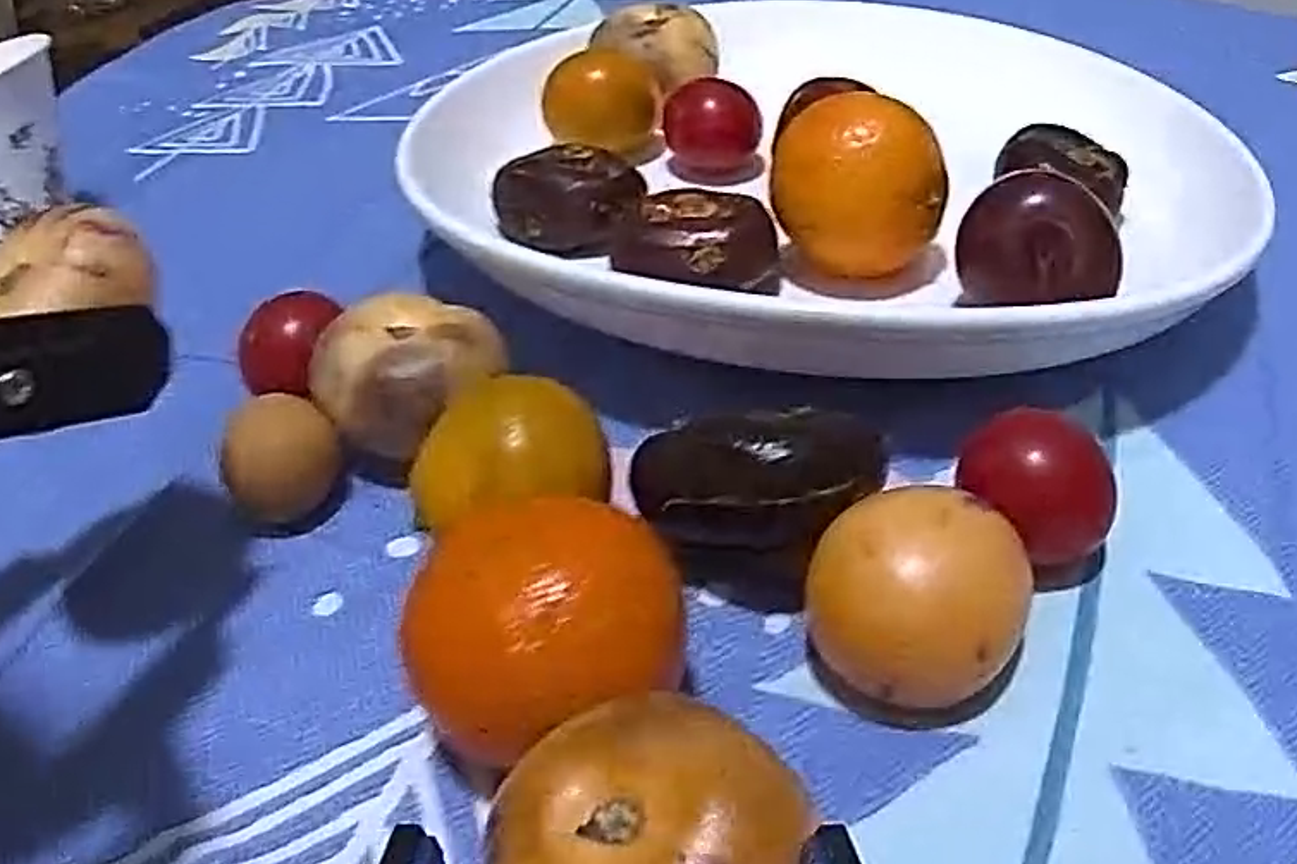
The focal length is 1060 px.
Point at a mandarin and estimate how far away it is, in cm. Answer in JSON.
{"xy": [540, 629], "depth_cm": 15.2}
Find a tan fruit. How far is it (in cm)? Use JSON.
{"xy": [47, 264], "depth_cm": 15.9}
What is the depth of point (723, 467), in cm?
18.3
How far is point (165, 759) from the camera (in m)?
0.183
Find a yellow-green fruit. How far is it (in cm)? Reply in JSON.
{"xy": [513, 446], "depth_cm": 18.6}
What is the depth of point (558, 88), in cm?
31.0
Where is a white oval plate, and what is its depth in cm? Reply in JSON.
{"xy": [960, 350], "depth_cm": 20.5}
